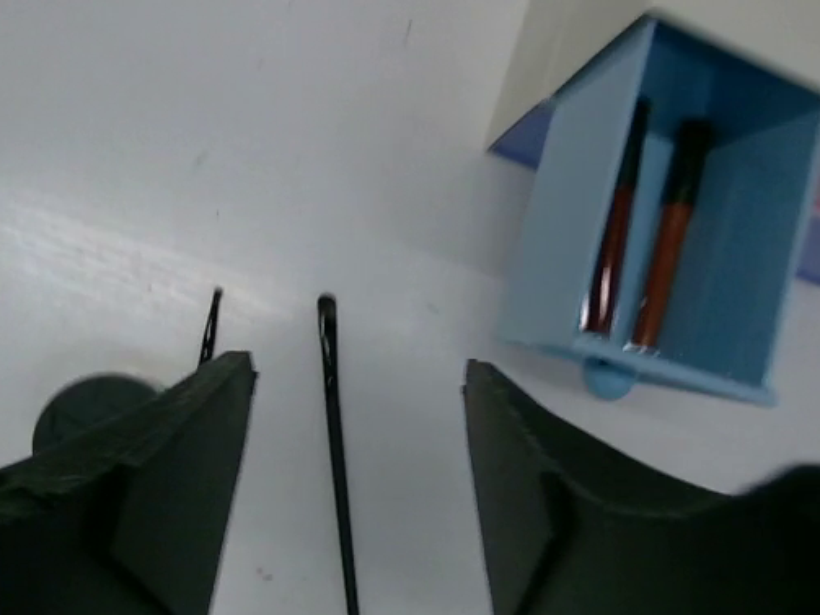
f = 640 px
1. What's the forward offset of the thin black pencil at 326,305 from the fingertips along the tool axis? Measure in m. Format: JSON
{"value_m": 0.125}
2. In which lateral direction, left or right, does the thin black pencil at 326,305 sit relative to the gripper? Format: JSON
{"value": "left"}
